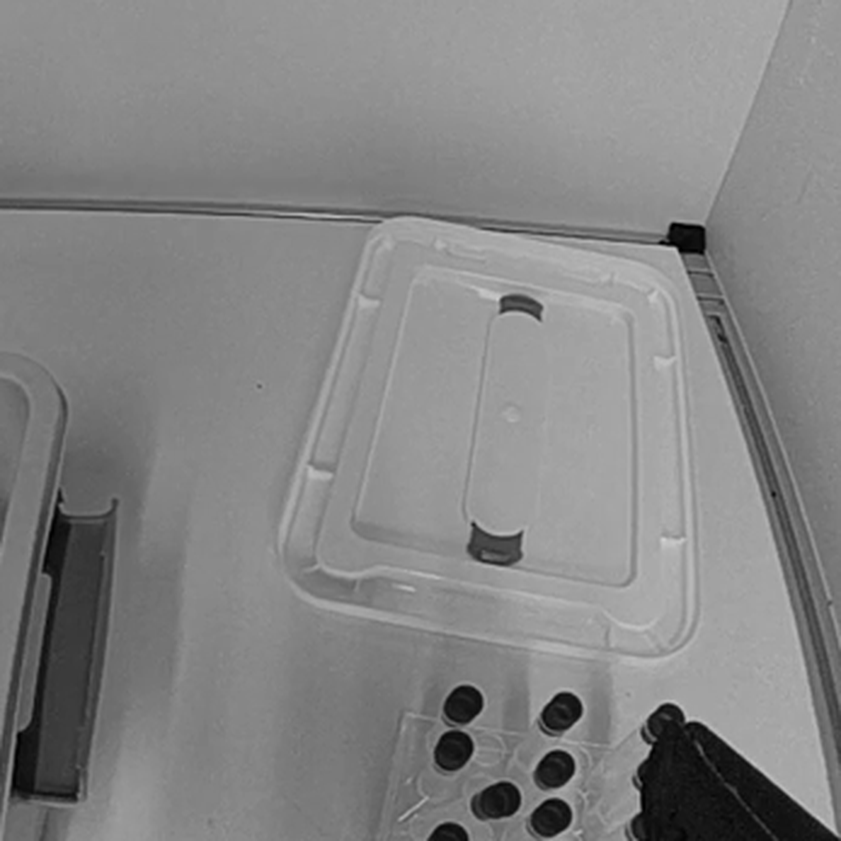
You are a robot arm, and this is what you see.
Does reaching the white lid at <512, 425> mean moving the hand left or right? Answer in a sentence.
Measured against the claw, the white lid at <512, 425> lies right.
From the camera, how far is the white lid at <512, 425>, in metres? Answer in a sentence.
In camera coordinates, the white lid at <512, 425> has a depth of 0.467m.
